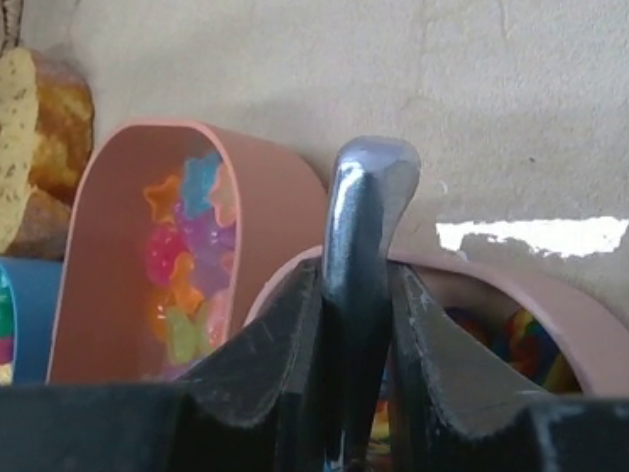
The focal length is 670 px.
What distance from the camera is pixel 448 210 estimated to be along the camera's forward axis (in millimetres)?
187

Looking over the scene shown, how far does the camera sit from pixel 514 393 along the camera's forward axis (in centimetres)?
7.9

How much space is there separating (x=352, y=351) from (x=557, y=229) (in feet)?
0.24

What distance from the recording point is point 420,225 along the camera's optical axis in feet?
0.63

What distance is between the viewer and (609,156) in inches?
6.13

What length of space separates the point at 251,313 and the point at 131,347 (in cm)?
10.8

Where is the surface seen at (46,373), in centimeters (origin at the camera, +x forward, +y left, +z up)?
(27.4, 10.5, -5.4)

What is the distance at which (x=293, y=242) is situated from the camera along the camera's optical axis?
0.609 feet

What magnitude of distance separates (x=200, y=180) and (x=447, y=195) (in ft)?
0.32

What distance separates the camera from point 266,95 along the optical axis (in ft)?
0.81

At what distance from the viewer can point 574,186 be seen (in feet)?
0.53

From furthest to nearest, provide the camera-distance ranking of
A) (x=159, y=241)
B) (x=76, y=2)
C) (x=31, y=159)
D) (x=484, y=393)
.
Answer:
(x=76, y=2)
(x=31, y=159)
(x=159, y=241)
(x=484, y=393)

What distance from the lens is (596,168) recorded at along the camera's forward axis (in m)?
0.16

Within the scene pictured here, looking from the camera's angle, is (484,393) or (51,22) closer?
(484,393)

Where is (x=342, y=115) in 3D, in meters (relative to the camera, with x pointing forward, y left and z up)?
(0.219, -0.009, 0.040)

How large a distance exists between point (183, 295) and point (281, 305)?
0.14 meters

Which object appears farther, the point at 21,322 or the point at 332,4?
the point at 21,322

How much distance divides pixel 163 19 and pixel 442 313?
0.784ft

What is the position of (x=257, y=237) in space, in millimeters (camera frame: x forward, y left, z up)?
(177, 15, 0)

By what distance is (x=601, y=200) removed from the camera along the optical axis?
15.7cm

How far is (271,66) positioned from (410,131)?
0.237ft

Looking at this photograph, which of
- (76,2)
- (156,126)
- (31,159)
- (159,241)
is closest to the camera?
(156,126)

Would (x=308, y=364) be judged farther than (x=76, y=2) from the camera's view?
No
